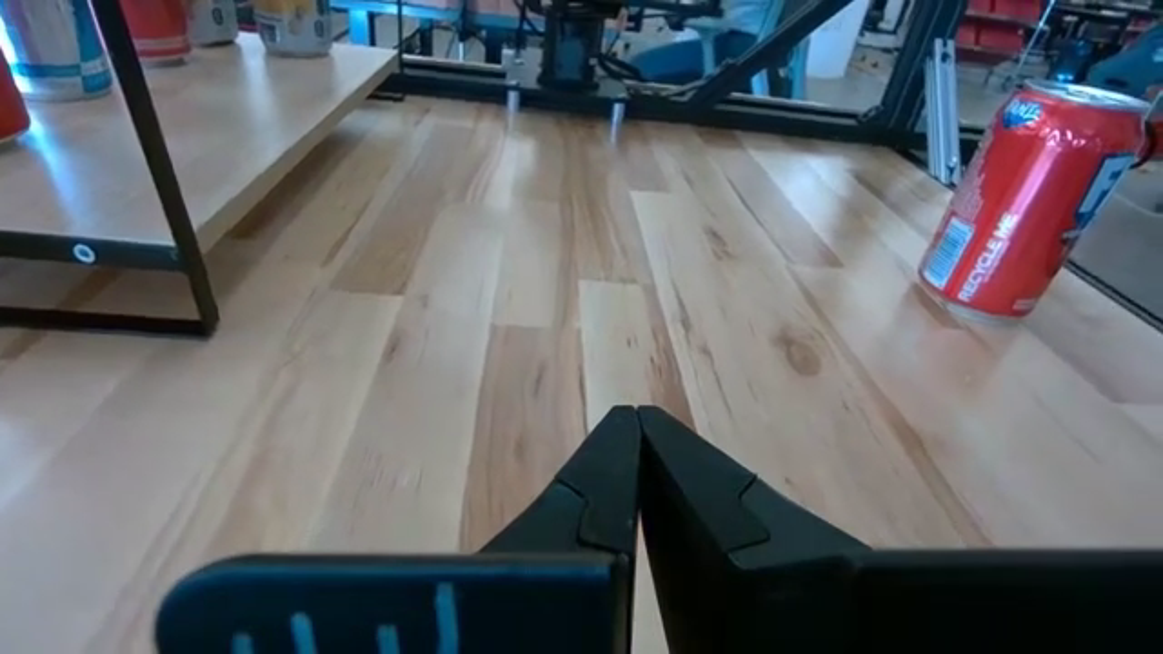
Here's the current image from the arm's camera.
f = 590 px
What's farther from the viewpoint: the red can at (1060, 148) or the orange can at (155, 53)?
the orange can
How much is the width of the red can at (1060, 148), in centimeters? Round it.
7 cm
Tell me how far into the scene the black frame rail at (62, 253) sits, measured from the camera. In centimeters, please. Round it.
22 cm
